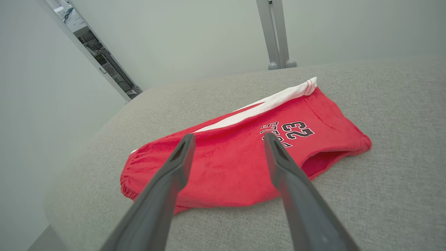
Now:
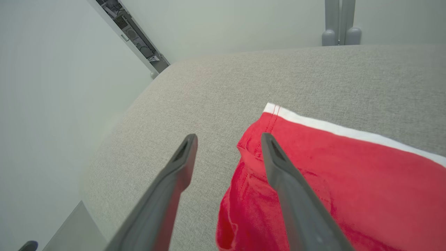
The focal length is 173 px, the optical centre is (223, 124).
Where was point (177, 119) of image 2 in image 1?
[143, 129]
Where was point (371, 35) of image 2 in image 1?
[304, 65]
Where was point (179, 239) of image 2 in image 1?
hidden
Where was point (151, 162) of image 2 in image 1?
[116, 165]
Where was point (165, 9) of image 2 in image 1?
[141, 48]
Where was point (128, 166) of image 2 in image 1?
[95, 173]
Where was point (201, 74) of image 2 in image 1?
[167, 95]
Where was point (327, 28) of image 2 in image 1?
[271, 61]
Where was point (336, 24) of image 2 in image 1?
[277, 58]
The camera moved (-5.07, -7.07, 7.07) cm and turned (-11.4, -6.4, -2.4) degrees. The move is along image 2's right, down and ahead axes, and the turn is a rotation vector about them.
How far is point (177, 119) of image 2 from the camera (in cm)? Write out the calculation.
Same point in image 1: (143, 129)
Lens distortion: small
With the camera's turn undone = (143, 129) rotated by (11.4, 6.4, 2.4) degrees = (165, 92)
Parallax in y = 92 - 119 = -27 px
Pixels from centre = 92 - 124 = -32 px
Depth = (focal length * move down - pixels from centre * move ahead) / parallax = (173 * (-7.07) - (-32) * 7.07) / (-27) = (-1223.11 - (-226.24)) / (-27) = -996.87 / (-27) = 36.9 cm
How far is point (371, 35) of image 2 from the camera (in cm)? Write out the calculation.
Same point in image 1: (304, 65)
Lens distortion: too large to triangulate
Depth ~ 49.8 cm
